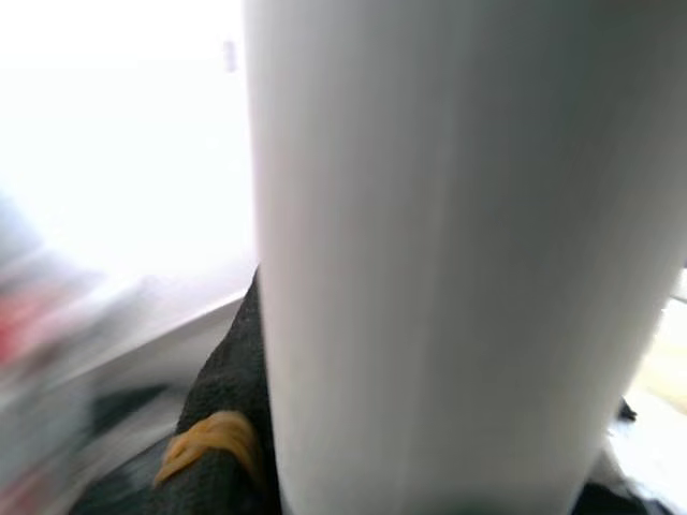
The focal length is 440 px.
Query: which is nearer, the spot at pixel x=295, y=32 or the spot at pixel x=230, y=364
Result: the spot at pixel x=295, y=32
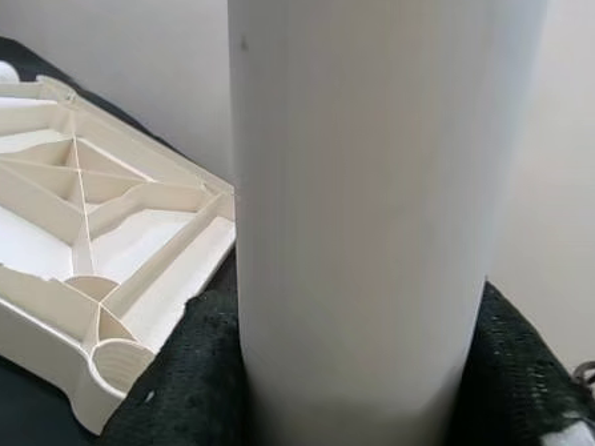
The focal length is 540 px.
Query: which is nearer, the spot at pixel x=306, y=144 or the spot at pixel x=104, y=131
Result: the spot at pixel x=306, y=144
